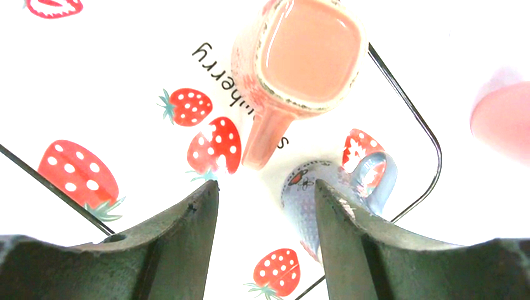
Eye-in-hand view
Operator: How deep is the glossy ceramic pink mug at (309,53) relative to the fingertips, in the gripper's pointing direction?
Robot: 28 mm
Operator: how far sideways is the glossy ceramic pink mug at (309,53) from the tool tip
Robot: Right by 20 mm
